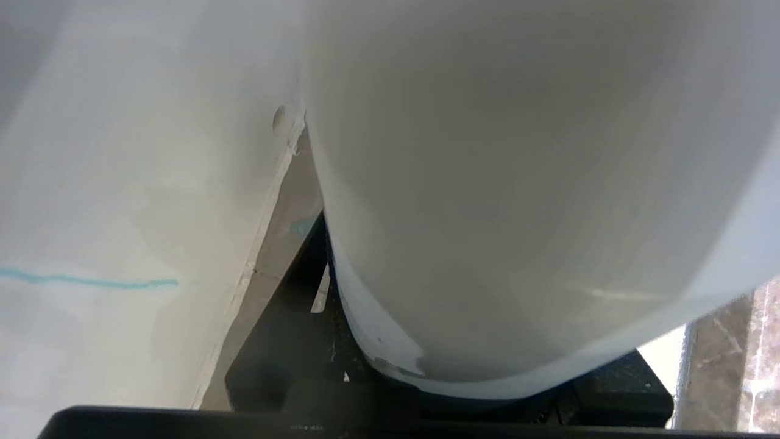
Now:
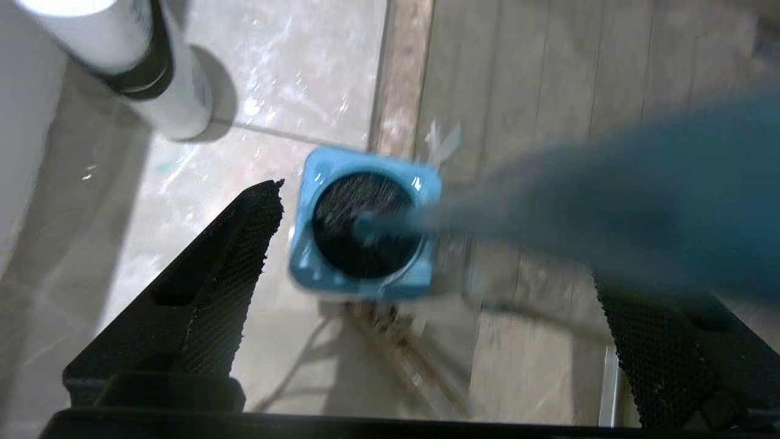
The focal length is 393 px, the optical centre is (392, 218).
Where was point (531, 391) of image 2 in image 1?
out of view
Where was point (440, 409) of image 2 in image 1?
out of view
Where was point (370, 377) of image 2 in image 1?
out of view
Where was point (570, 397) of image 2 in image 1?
out of view
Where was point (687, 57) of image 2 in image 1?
out of view
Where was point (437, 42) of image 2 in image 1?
out of view
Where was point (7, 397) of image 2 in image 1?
out of view
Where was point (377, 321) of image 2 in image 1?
out of view
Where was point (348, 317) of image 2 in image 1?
out of view
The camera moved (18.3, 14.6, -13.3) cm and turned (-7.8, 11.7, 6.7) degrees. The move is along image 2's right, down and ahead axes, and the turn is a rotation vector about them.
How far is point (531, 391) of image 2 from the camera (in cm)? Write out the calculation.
In image 1: out of view, so can't triangulate
Depth by eye ≈ 46.2 cm
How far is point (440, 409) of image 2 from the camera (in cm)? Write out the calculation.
In image 1: out of view, so can't triangulate
Depth by eye ≈ 42.2 cm
